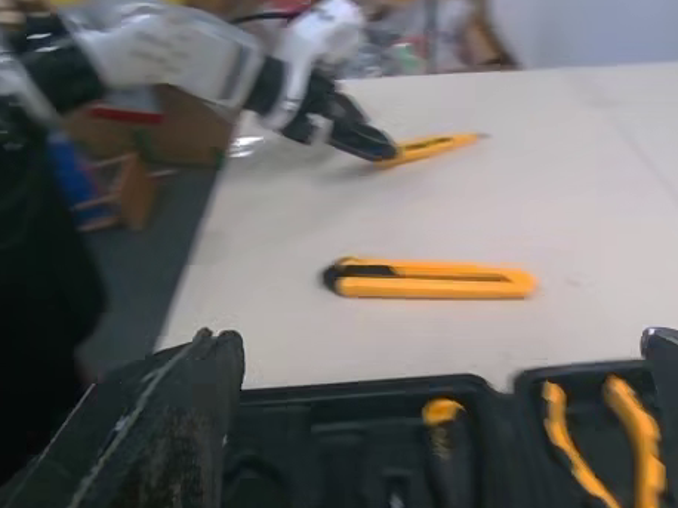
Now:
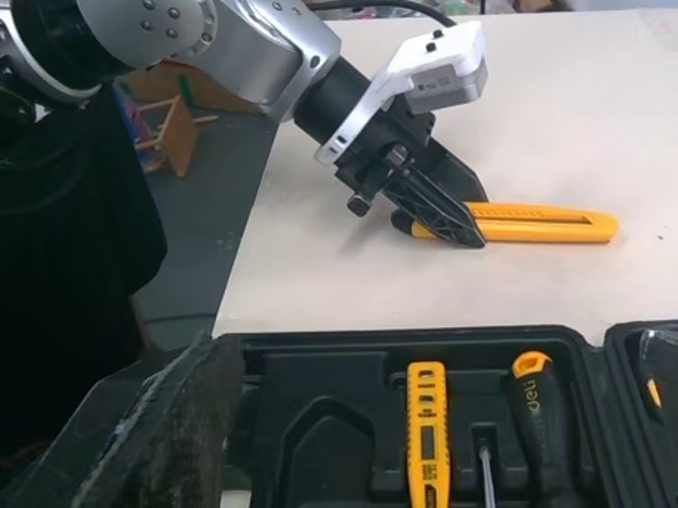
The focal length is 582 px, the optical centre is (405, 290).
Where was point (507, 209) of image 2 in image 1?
[430, 267]
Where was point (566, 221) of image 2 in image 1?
[484, 274]
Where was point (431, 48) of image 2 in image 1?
moved
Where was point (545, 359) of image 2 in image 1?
[456, 406]
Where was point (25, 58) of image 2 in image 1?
moved
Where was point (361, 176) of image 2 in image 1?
moved
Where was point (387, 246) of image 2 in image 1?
[317, 303]
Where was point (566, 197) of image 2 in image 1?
[487, 250]
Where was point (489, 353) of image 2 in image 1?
[405, 403]
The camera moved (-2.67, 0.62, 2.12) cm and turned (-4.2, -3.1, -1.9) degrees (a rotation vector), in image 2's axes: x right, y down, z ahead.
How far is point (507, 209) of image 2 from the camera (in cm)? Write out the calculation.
In image 1: (430, 267)
Lens distortion: small
Corrected for the turn = (430, 267) rotated by (4.2, 3.1, 1.9) degrees = (463, 225)
Parallax in x = 463 - 507 = -44 px
Pixels from centre = 463 - 405 = 58 px
Depth = (focal length * move right - pixels from centre * move ahead) / parallax = (582 * (-2.67) - 58 * 2.12) / (-44) = (-1553.94 - 122.96) / (-44) = -1676.9 / (-44) = 38.1 cm
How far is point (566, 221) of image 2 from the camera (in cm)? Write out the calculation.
In image 1: (484, 274)
Lens distortion: small
Corrected for the turn = (484, 274) rotated by (4.2, 3.1, 1.9) degrees = (518, 234)
Parallax in x = 518 - 566 = -48 px
Pixels from centre = 518 - 405 = 113 px
Depth = (focal length * move right - pixels from centre * move ahead) / parallax = (582 * (-2.67) - 113 * 2.12) / (-48) = (-1553.94 - 239.56) / (-48) = -1793.5 / (-48) = 37.4 cm
